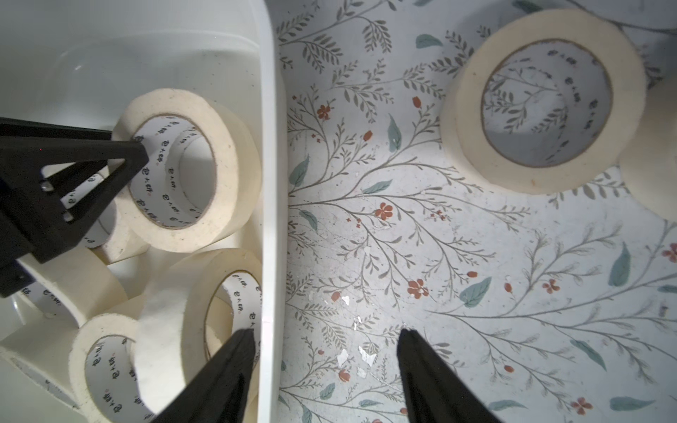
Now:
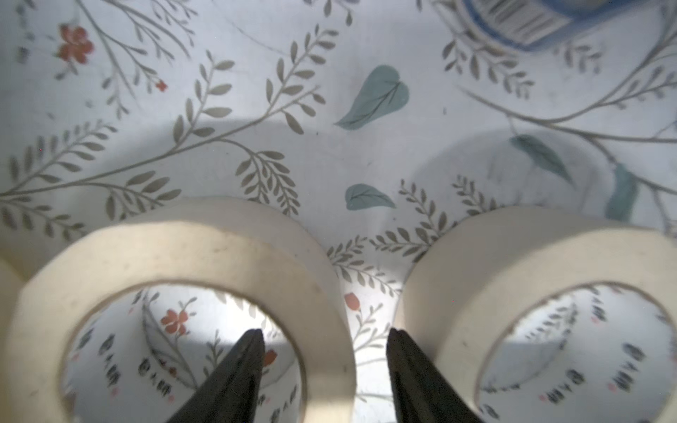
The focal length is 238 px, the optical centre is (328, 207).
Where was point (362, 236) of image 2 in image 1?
[423, 63]
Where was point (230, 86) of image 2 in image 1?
out of view
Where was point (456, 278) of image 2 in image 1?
[471, 56]
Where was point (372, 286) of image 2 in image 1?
[429, 94]
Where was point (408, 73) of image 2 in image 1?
out of view
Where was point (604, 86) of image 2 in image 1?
out of view
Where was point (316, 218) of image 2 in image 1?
[400, 56]
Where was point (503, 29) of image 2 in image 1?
out of view
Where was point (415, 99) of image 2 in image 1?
out of view
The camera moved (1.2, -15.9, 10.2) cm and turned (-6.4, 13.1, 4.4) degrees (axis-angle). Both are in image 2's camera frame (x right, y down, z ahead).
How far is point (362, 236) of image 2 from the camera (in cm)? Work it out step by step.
Match in image 1: (423, 63)
Lens distortion: small, but non-square pixels can throw off triangulation
Depth by eye ~ 10.9 cm
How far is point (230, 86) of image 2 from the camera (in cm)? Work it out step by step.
Match in image 1: out of view, so can't triangulate
Depth by eye ~ 9.5 cm
